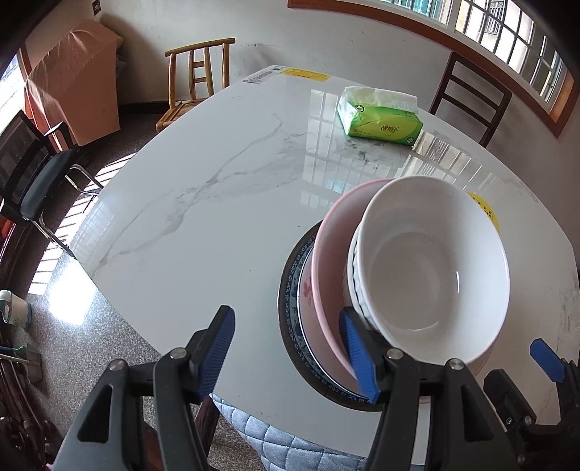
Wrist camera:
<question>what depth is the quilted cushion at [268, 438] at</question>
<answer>Roughly 260 mm.</answer>
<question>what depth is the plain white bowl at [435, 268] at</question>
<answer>Roughly 142 mm.</answer>
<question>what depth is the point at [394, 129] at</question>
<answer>Roughly 297 mm.</answer>
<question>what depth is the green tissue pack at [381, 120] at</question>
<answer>Roughly 287 mm.</answer>
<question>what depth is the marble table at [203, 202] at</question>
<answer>Roughly 263 mm.</answer>
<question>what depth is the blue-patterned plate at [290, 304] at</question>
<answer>Roughly 180 mm.</answer>
